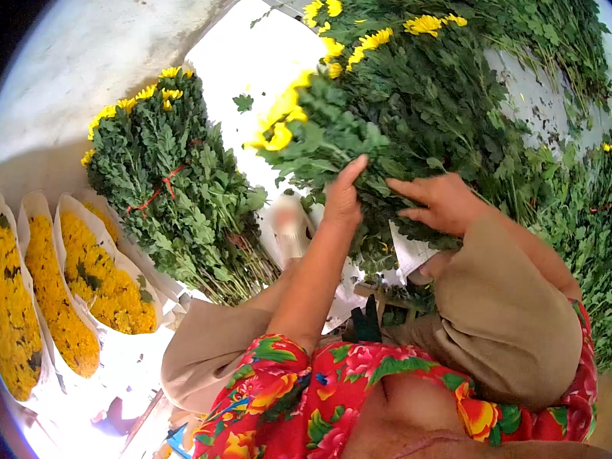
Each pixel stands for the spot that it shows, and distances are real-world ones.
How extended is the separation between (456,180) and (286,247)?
42.3cm

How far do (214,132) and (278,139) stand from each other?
395 mm

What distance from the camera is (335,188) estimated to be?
0.365 m

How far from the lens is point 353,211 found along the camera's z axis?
36.8 centimetres

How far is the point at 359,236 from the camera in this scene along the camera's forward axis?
591 millimetres

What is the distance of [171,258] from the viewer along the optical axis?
63.7 cm

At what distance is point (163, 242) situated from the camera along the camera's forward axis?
584mm

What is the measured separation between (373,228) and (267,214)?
0.285m

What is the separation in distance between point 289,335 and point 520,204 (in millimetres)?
624

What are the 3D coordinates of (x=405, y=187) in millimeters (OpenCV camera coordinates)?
(152, -66, 337)

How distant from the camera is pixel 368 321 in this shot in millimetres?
642

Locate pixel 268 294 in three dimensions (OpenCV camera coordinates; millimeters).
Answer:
(-84, 141, 499)

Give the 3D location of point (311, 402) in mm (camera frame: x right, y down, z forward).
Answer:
(1, 175, 192)

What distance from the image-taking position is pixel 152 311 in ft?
2.112

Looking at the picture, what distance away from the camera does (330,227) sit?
1.214ft

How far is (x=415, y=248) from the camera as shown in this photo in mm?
472
